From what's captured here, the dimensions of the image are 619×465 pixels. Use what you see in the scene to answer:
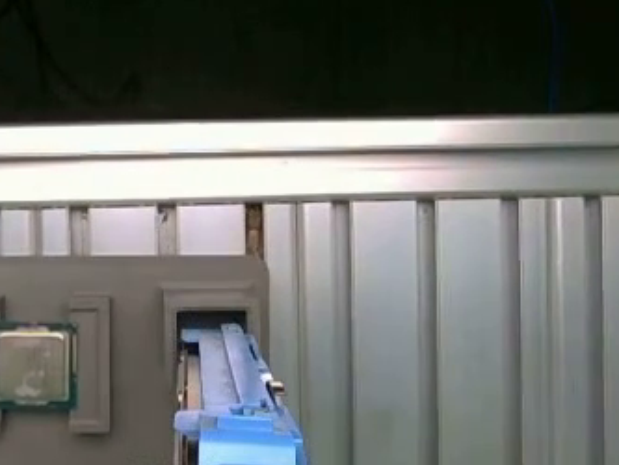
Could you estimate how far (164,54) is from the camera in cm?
112.2

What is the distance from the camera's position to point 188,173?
0.328 meters

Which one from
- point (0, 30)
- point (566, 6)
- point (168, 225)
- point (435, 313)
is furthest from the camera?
point (566, 6)

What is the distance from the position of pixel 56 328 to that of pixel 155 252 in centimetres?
5.5

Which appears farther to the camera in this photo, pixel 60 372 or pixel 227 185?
pixel 227 185

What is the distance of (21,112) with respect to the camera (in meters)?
1.086

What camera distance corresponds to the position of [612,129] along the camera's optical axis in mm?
362

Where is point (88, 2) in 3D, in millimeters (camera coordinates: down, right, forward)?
(-357, -342, 1096)

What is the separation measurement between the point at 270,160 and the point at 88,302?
103 millimetres

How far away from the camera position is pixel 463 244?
35.3cm

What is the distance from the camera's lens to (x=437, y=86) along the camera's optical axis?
1211 mm

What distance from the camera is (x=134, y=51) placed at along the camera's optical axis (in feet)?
3.652

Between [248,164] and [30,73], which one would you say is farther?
[30,73]

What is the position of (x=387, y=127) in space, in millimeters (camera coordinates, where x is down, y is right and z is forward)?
(-48, 35, 344)

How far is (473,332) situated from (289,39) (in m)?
0.883

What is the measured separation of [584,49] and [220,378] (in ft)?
3.979

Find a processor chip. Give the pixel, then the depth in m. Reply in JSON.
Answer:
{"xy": [30, 367], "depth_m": 0.300}

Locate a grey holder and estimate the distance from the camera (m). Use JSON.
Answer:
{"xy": [125, 283], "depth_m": 0.315}

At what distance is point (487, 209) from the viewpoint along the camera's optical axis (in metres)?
0.354
